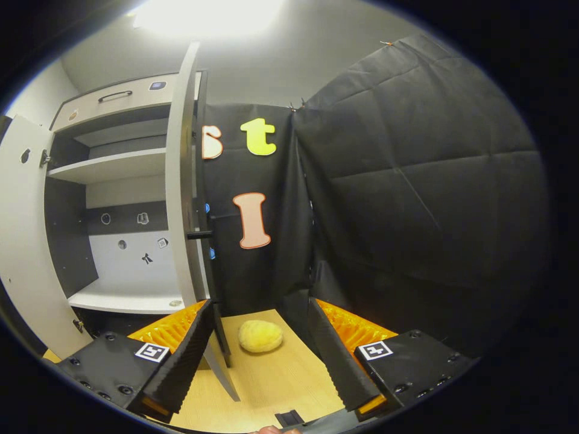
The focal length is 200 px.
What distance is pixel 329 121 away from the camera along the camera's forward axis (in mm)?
794

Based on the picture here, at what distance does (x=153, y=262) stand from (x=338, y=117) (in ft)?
3.128

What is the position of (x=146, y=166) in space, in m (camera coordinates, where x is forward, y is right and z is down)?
(0.376, -0.353, -0.150)

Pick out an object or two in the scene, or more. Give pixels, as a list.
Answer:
- light wooden floor (289, 374)

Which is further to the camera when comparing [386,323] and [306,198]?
[306,198]

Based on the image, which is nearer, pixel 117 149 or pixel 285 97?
pixel 117 149

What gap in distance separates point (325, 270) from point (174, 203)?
0.967 m

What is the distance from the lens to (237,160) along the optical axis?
949 millimetres

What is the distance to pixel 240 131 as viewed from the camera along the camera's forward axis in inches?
38.22

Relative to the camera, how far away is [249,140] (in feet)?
3.245

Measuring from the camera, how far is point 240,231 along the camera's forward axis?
3.047ft

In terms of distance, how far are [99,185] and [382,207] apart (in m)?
0.905

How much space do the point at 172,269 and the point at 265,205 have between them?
0.612 meters

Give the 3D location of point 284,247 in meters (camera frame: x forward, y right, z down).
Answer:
(1.045, -0.026, 0.189)

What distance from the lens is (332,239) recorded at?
90.4 centimetres

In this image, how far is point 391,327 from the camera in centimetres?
56.6

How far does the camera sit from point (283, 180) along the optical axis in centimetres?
107.6

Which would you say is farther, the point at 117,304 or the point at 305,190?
the point at 305,190
